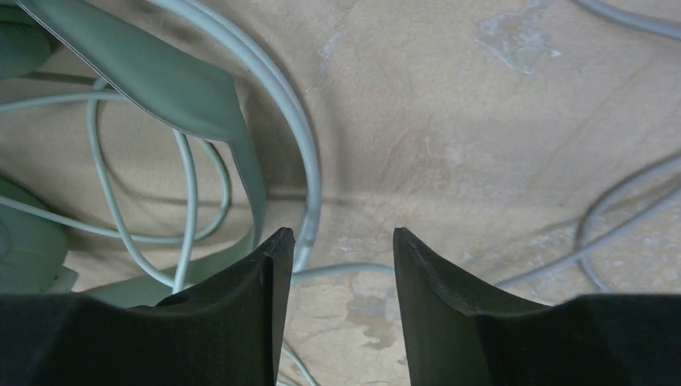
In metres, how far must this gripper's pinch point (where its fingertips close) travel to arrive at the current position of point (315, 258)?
0.064

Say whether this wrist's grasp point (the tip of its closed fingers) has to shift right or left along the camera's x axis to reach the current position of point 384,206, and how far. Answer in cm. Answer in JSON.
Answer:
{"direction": "right", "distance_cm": 2.2}

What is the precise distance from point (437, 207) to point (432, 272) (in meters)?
0.098

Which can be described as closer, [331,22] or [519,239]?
[331,22]

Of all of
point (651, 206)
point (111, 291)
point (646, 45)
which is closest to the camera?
point (646, 45)

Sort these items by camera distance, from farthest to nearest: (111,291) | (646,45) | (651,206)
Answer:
(111,291) > (651,206) > (646,45)

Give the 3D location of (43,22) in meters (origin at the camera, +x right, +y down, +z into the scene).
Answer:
(-0.103, -0.060, 0.117)

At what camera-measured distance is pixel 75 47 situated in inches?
4.74

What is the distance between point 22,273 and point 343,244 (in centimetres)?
16.3

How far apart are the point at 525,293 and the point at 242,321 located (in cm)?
18.6

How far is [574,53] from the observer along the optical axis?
149mm

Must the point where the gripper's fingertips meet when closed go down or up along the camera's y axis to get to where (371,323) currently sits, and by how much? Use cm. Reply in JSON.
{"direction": "down", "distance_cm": 6.6}

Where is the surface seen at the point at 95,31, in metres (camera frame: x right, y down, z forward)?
(-0.090, -0.060, 0.124)

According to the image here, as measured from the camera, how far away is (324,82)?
0.164 meters

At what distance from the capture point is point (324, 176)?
0.606 feet

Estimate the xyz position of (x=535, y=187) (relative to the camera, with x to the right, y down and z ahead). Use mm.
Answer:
(96, -6, 177)

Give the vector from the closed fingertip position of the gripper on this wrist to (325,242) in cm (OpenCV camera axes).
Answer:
(-1.1, 1.0, 5.3)

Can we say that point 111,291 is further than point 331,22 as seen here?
Yes

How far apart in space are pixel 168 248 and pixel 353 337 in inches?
5.21

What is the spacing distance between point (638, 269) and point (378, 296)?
0.481 feet

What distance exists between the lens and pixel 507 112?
0.162 meters

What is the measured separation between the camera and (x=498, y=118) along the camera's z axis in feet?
0.537

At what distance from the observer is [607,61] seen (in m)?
0.149

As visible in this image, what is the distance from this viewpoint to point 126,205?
204 millimetres

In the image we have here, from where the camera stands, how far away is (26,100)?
0.589 ft

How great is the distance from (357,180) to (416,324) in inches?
3.82
